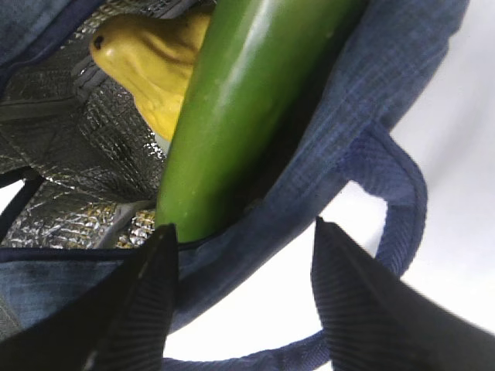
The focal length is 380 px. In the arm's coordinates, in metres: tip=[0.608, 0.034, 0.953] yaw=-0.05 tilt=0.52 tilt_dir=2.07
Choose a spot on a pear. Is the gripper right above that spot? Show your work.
Pear: pixel (158, 65)
Where the gripper would land: (253, 245)
Offset right in the picture ~ -0.042 m
Offset up in the picture ~ 0.069 m
Picture right, in the arm's axes = (cos(yaw), sin(yaw)) = (cos(-0.05), sin(-0.05)) = (0.999, -0.050)
Picture up, in the arm's axes = (-sin(yaw), cos(yaw)) = (0.050, 0.999)
Move = offset right * picture right + offset up * picture up = -0.042 * (0.999, -0.050) + 0.069 * (0.050, 0.999) = (-0.039, 0.071) m
Goal = tip + move = (0.608, 0.034) + (-0.039, 0.071) = (0.569, 0.105) m
Distance to move = sqrt((-0.039)**2 + 0.071**2) = 0.081 m
Lined up (within 0.02 m)? 0.081 >= 0.02, so no
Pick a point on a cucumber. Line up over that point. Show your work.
Cucumber: pixel (233, 116)
Where the gripper would land: (253, 245)
Offset right in the picture ~ -0.006 m
Offset up in the picture ~ 0.045 m
Picture right, in the arm's axes = (cos(yaw), sin(yaw)) = (cos(-0.05), sin(-0.05)) = (0.999, -0.050)
Picture up, in the arm's axes = (-sin(yaw), cos(yaw)) = (0.050, 0.999)
Move = offset right * picture right + offset up * picture up = -0.006 * (0.999, -0.050) + 0.045 * (0.050, 0.999) = (-0.004, 0.045) m
Goal = tip + move = (0.608, 0.034) + (-0.004, 0.045) = (0.604, 0.079) m
Distance to move = sqrt((-0.004)**2 + 0.045**2) = 0.045 m
Lined up before moving (within 0.02 m)? 0.045 >= 0.02, so no
